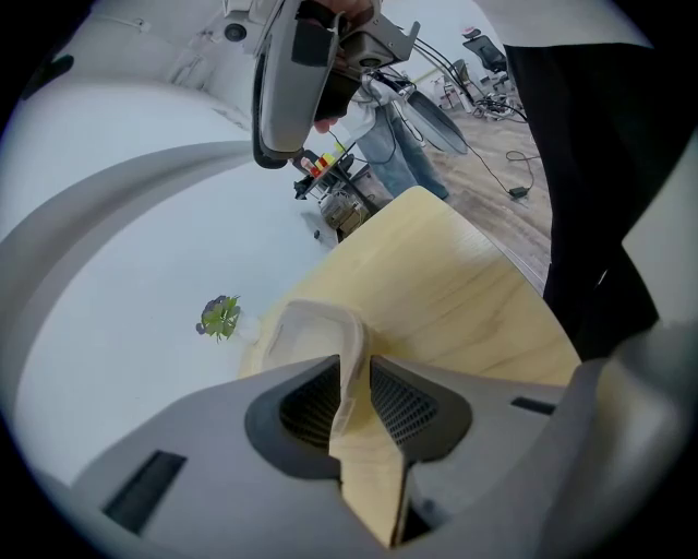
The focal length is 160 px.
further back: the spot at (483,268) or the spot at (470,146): spot at (470,146)
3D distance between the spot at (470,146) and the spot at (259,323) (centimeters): 205.8
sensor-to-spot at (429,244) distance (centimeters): 16.4
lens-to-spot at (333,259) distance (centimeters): 29.6
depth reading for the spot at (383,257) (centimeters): 20.4
